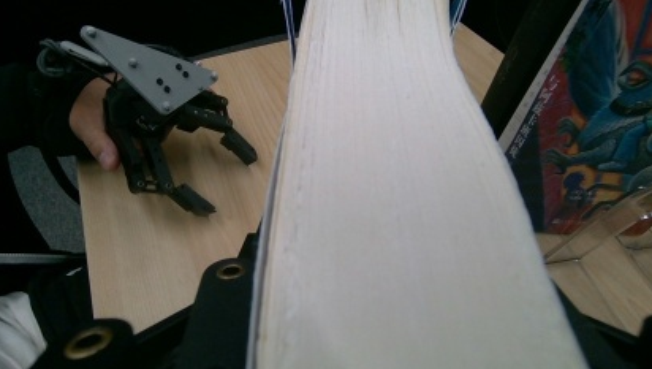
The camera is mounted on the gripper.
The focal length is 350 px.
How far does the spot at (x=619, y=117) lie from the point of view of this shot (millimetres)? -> That's 260 mm.
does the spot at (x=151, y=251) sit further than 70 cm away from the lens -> No.
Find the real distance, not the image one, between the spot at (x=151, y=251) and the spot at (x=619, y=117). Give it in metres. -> The distance is about 0.397 m.
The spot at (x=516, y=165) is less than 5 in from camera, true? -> No.
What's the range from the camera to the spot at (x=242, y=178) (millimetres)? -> The spot at (x=242, y=178) sits about 361 mm away.
